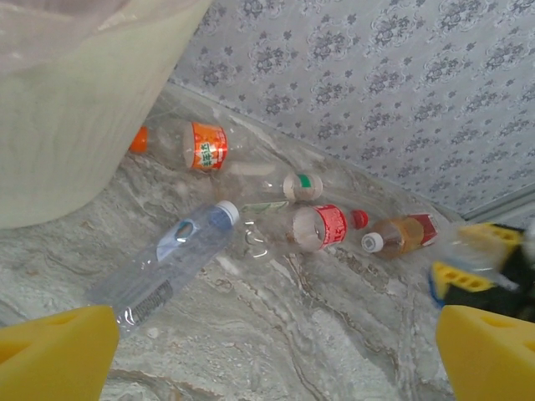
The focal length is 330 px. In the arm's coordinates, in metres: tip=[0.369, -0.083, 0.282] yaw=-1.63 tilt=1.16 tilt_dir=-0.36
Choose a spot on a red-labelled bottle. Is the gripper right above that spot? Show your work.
Red-labelled bottle: pixel (322, 226)
Going straight down, the gripper lands at: (101, 393)
Gap right in the picture ≈ 0.210 m
Gap up in the picture ≈ 0.202 m
Picture right, in the arm's axes = (cos(yaw), sin(yaw)) = (cos(-1.63), sin(-1.63)) = (-0.059, -0.998)
Picture up, in the arm's axes = (-sin(yaw), cos(yaw)) = (0.998, -0.059)
Move = gap right * picture right + gap up * picture up = 0.210 * (-0.059, -0.998) + 0.202 * (0.998, -0.059) = (0.189, -0.221) m
New position = tip + move = (0.369, -0.083) + (0.189, -0.221) = (0.558, -0.304) m
Distance to move = sqrt(0.189^2 + (-0.221)^2) = 0.291 m
Lined up (within 0.02 m)? 0.291 >= 0.02, so no
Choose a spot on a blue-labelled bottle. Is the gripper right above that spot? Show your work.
Blue-labelled bottle: pixel (168, 264)
Going straight down, the gripper lands at: (101, 393)
Gap right in the picture ≈ 0.035 m
Gap up in the picture ≈ 0.125 m
Picture right, in the arm's axes = (cos(yaw), sin(yaw)) = (cos(-1.63), sin(-1.63)) = (-0.059, -0.998)
Picture up, in the arm's axes = (-sin(yaw), cos(yaw)) = (0.998, -0.059)
Move = gap right * picture right + gap up * picture up = 0.035 * (-0.059, -0.998) + 0.125 * (0.998, -0.059) = (0.123, -0.042) m
New position = tip + move = (0.369, -0.083) + (0.123, -0.042) = (0.492, -0.125) m
Distance to move = sqrt(0.123^2 + (-0.042)^2) = 0.130 m
Lined up (within 0.02 m)? 0.130 >= 0.02, so no
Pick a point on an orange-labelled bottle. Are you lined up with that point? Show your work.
Orange-labelled bottle: pixel (196, 144)
Going straight down, the gripper lands at: (101, 393)
Gap right in the picture ≈ 0.026 m
Gap up in the picture ≈ 0.260 m
Picture right, in the arm's axes = (cos(yaw), sin(yaw)) = (cos(-1.63), sin(-1.63)) = (-0.059, -0.998)
Picture up, in the arm's axes = (-sin(yaw), cos(yaw)) = (0.998, -0.059)
Move = gap right * picture right + gap up * picture up = 0.026 * (-0.059, -0.998) + 0.260 * (0.998, -0.059) = (0.258, -0.041) m
New position = tip + move = (0.369, -0.083) + (0.258, -0.041) = (0.627, -0.124) m
Distance to move = sqrt(0.258^2 + (-0.041)^2) = 0.261 m
Lined up (within 0.02 m)? 0.261 >= 0.02, so no
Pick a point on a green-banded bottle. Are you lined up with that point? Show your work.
Green-banded bottle: pixel (283, 185)
Going straight down, the gripper lands at: (101, 393)
Gap right in the picture ≈ 0.167 m
Gap up in the picture ≈ 0.269 m
Picture right, in the arm's axes = (cos(yaw), sin(yaw)) = (cos(-1.63), sin(-1.63)) = (-0.059, -0.998)
Picture up, in the arm's axes = (-sin(yaw), cos(yaw)) = (0.998, -0.059)
Move = gap right * picture right + gap up * picture up = 0.167 * (-0.059, -0.998) + 0.269 * (0.998, -0.059) = (0.259, -0.183) m
New position = tip + move = (0.369, -0.083) + (0.259, -0.183) = (0.628, -0.266) m
Distance to move = sqrt(0.259^2 + (-0.183)^2) = 0.317 m
Lined up (within 0.02 m)? 0.317 >= 0.02, so no
